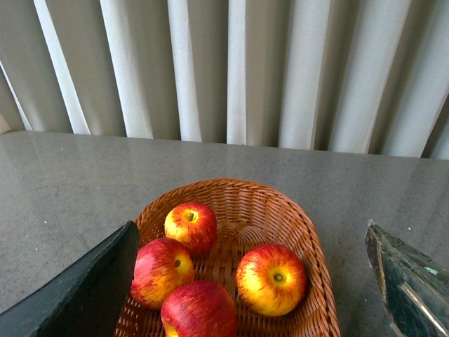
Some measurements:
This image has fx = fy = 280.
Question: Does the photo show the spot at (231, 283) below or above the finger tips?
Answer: Below

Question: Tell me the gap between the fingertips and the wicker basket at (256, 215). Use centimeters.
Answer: 33.4 centimeters

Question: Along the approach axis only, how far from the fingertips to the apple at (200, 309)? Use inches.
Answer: 2.6 inches

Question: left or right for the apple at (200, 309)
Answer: Left

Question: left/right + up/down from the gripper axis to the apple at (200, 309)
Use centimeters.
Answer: 2.8 centimeters left / 14.6 centimeters down

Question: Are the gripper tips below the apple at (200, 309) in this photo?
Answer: No

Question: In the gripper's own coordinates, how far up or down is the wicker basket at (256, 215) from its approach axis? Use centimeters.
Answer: 20.3 centimeters down

